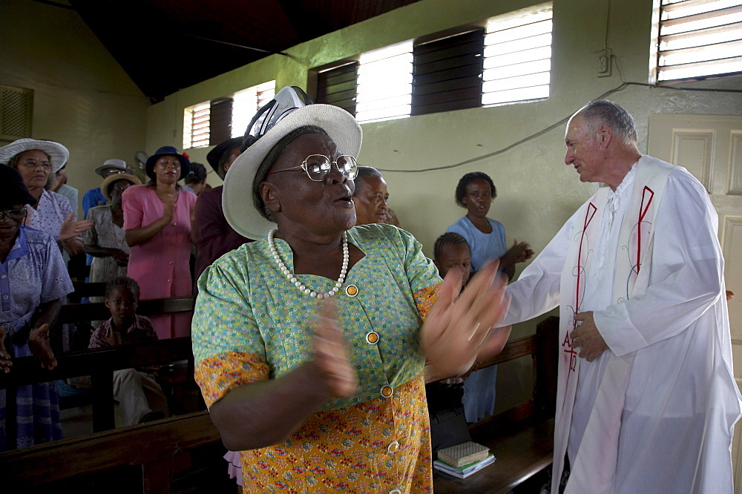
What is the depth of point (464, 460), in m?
2.537
